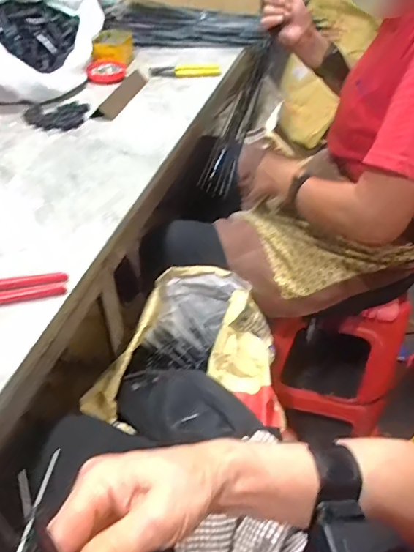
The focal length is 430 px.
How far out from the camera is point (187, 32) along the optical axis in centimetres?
118.1

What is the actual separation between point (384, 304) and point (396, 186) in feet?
1.229

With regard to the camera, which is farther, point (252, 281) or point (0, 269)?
point (252, 281)

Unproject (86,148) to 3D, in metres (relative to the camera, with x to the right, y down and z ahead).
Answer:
(-0.213, -0.225, 0.759)

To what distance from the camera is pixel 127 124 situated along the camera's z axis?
2.691 ft

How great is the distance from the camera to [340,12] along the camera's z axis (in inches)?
77.27

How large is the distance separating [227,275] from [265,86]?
2.527 feet

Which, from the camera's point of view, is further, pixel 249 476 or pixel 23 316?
pixel 23 316

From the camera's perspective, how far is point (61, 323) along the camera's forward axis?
493 mm

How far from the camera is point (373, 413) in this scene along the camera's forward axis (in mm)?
1057

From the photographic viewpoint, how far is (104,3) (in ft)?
4.006

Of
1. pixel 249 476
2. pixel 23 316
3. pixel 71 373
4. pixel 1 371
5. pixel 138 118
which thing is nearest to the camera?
pixel 249 476

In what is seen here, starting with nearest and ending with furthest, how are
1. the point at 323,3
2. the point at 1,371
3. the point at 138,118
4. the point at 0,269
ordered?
the point at 1,371 < the point at 0,269 < the point at 138,118 < the point at 323,3

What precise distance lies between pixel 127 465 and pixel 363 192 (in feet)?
1.586

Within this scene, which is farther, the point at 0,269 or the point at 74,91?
the point at 74,91

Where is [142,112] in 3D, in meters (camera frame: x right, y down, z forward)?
(-0.128, -0.324, 0.848)

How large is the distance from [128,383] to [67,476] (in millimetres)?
184

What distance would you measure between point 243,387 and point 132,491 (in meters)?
0.492

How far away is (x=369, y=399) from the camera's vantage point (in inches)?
40.15

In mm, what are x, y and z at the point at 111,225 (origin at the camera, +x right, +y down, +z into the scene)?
(-133, -71, 597)

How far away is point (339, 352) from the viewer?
120.4 cm

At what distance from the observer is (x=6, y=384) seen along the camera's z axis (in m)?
0.418

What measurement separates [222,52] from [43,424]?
100.7cm
